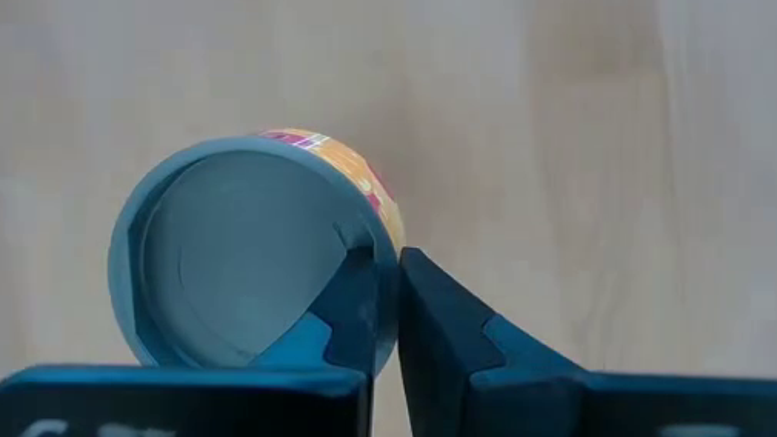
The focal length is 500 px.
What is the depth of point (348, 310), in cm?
7.4
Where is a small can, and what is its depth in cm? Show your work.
Location: (248, 214)
Edges: (111, 246), (399, 251)
Apparent size = sqrt((399 - 111)^2 + (251 - 246)^2) = 288 px
Real size ≈ 6.4 cm
Distance = focal length * real size / apparent size = 500 * 6.4 / 288 = 11.1 cm
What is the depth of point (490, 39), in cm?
19.3
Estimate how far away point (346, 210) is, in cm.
10.9
